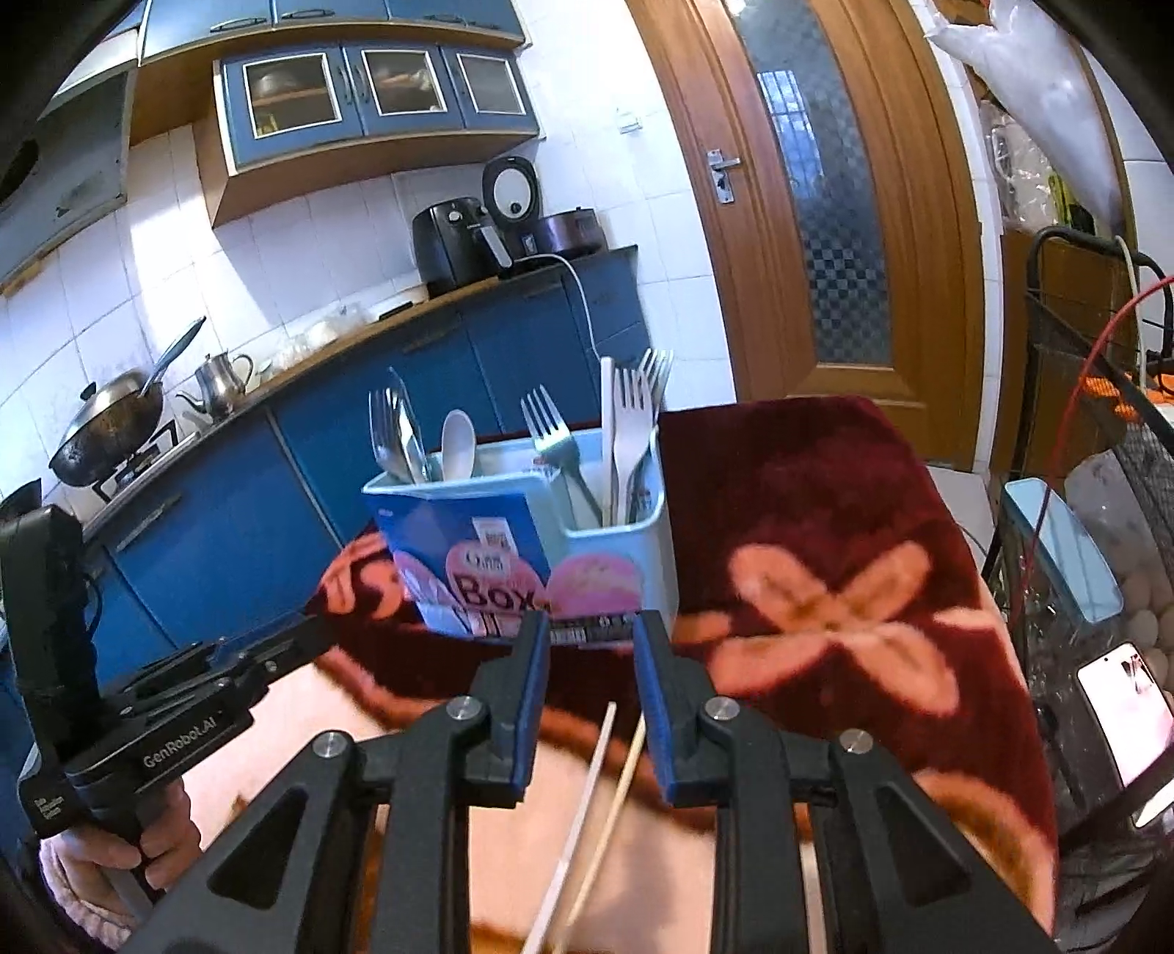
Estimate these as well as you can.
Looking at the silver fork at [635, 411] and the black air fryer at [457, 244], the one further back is the black air fryer.
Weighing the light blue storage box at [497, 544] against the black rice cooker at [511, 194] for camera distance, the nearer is the light blue storage box.
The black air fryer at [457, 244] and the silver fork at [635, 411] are 110.0 cm apart.
